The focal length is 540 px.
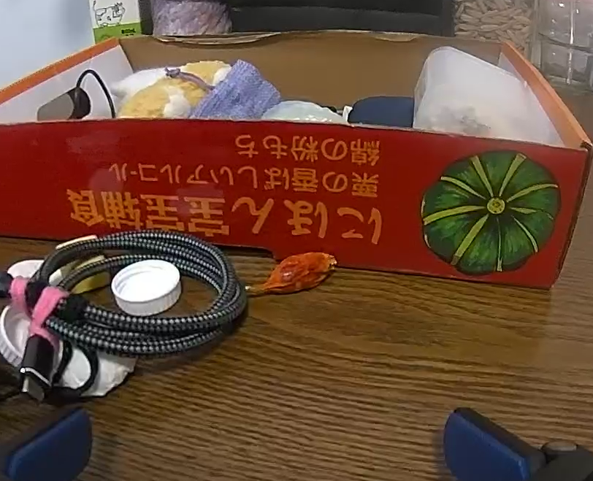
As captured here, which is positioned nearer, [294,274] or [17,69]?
[294,274]

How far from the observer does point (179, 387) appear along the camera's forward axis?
0.188 meters

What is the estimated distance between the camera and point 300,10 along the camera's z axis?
60.5 centimetres

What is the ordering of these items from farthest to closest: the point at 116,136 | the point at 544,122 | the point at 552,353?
the point at 544,122
the point at 116,136
the point at 552,353

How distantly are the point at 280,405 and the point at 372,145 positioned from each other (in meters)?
0.104

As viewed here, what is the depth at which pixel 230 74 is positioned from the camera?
13.46 inches

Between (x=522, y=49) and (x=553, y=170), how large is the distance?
0.443 metres

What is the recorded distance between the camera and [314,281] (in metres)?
0.234

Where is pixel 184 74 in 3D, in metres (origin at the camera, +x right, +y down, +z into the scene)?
(-0.073, -0.110, 0.342)

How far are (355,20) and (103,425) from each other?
21.47 inches

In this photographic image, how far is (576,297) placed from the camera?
226 mm

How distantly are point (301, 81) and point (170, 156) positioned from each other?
0.738 ft

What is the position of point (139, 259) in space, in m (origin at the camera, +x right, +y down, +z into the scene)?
(-0.071, 0.008, 0.240)

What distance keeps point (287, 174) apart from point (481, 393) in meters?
0.116

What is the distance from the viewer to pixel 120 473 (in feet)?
0.509

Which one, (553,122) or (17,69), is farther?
(17,69)

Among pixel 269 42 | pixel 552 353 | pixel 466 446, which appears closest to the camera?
pixel 466 446

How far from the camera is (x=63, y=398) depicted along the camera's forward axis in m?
0.179

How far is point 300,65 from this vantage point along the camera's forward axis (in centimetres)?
42.1

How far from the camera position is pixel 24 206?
264 millimetres

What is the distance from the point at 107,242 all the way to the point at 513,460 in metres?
0.201

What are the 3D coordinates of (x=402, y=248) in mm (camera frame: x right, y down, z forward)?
(46, 3, 234)
